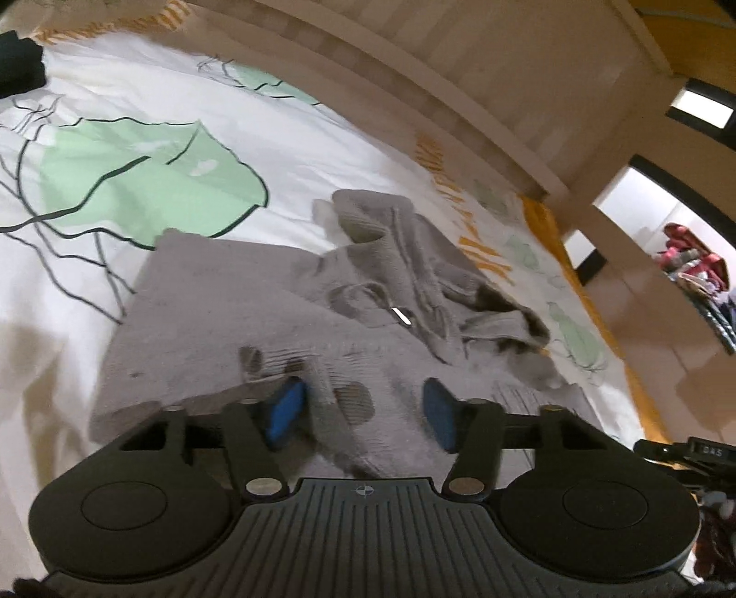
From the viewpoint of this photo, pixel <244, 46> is 65.4cm away.
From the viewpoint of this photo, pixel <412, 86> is 87.2cm away.
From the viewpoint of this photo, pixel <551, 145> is 98.8cm away.
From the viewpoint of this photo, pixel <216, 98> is 35.2cm away.
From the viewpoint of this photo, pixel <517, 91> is 87.7cm away.
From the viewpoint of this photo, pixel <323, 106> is 59.0cm away.
